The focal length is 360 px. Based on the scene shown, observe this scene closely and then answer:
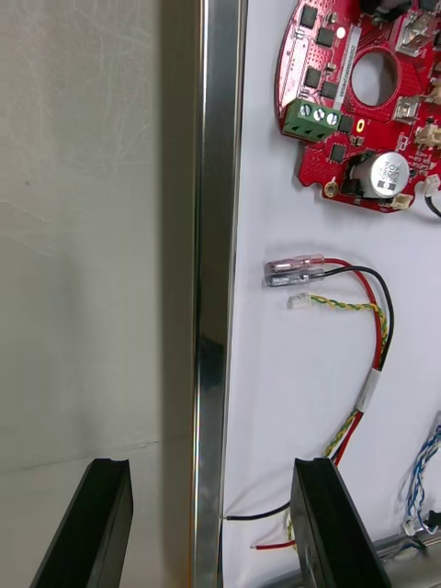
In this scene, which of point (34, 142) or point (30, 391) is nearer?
point (34, 142)

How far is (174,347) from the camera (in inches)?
5.95

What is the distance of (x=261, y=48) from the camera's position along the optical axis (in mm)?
127

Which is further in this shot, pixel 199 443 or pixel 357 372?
pixel 357 372

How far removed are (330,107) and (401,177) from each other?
0.124 feet

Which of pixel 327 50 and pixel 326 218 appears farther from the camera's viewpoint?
pixel 326 218

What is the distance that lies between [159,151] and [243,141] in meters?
0.032

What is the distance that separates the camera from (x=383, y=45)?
13.4cm

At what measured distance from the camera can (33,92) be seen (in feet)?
0.363

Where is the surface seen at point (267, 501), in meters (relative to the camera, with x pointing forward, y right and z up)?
(0.191, 0.029, -0.110)

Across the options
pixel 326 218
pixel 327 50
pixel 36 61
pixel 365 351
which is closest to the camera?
pixel 36 61

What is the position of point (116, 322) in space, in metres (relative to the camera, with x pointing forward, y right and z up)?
(0.140, -0.037, -0.011)

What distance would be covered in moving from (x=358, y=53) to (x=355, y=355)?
13.0 centimetres

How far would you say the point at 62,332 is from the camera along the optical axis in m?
0.135

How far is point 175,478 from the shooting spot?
0.565 ft

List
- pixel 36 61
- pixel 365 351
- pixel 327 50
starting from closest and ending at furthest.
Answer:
pixel 36 61
pixel 327 50
pixel 365 351

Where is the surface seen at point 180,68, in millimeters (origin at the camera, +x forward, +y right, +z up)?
(122, -11, 76)

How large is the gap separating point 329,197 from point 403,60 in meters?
0.057

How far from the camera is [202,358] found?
13.6 cm

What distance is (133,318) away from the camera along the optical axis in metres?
0.142

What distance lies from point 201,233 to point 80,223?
42 millimetres

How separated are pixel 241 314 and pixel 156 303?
3.6 cm

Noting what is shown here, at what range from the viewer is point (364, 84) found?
0.465 ft
